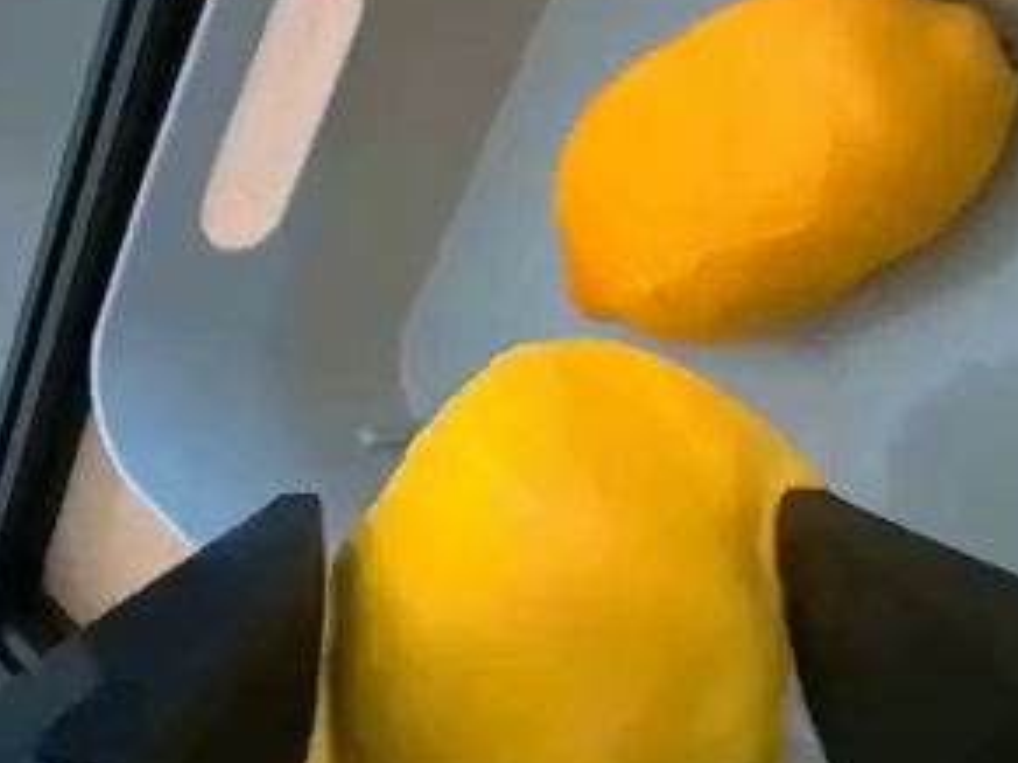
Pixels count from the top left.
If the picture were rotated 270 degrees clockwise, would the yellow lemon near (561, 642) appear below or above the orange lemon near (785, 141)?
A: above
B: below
B
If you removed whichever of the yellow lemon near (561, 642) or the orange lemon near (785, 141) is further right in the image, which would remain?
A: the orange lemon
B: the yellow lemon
B
